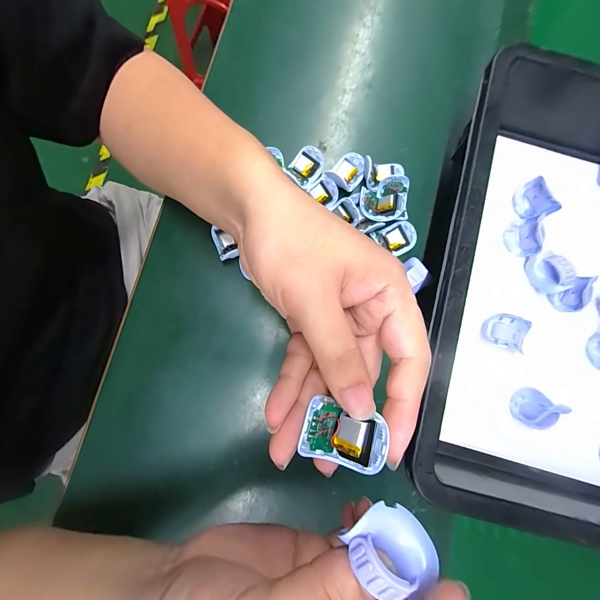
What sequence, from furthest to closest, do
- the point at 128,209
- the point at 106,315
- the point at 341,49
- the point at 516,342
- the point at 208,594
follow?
the point at 128,209
the point at 106,315
the point at 341,49
the point at 516,342
the point at 208,594

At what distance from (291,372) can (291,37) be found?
385 millimetres

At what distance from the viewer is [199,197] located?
0.217 metres

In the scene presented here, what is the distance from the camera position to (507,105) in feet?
0.970

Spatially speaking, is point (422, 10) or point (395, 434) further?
point (422, 10)

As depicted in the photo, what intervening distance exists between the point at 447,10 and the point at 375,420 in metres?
0.481

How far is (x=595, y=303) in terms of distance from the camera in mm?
291

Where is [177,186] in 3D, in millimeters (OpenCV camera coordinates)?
(-96, -89, 237)

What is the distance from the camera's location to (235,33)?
0.350 meters

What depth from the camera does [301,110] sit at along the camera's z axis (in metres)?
0.323

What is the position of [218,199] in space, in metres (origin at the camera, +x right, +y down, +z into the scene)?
(-0.053, -0.065, 0.197)

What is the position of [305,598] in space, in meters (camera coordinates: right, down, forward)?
(0.002, 0.124, 0.126)

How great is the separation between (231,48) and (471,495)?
476mm

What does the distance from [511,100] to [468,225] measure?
16.6 centimetres

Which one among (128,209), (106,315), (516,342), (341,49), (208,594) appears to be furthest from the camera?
(128,209)

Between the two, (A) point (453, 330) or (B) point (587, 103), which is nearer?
(A) point (453, 330)

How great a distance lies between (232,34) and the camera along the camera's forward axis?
1.147 ft

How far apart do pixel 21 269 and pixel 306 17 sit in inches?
16.47

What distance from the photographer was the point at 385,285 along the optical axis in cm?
15.3

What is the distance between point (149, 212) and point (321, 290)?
17.24 inches

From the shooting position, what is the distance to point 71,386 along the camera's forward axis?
0.347 m

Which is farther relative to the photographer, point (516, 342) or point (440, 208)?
point (440, 208)

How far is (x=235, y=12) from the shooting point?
0.357 meters
